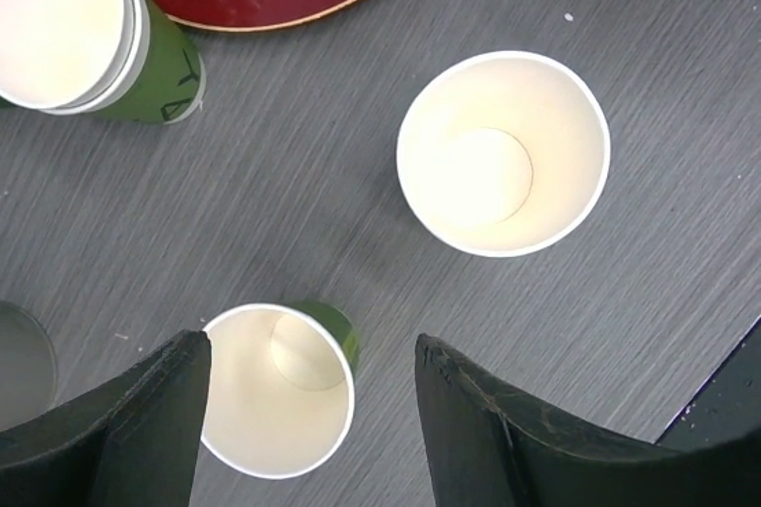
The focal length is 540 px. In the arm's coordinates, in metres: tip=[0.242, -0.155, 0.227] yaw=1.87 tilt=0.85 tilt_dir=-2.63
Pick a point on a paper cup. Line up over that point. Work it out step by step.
Paper cup: pixel (503, 139)
Spot straight below the gripper: (388, 286)
Error right in the image ≈ 0.070 m
Error up in the image ≈ 0.091 m
Image right, in the arm's axes = (cos(yaw), sin(yaw)) = (cos(1.87), sin(1.87)) = (-0.295, 0.956)
Image up, in the arm's axes = (-sin(yaw), cos(yaw)) = (-0.956, -0.295)
Move = error right · image right + error up · image up = 0.070 · (-0.295, 0.956) + 0.091 · (-0.956, -0.295) = (-0.108, 0.040) m
Target = tip + move = (0.242, -0.155) + (-0.108, 0.040) = (0.134, -0.115) m
Distance to move = √((-0.108)² + 0.040²) = 0.115 m
Lined up before moving (within 0.02 m)? 0.115 ≥ 0.02, so no
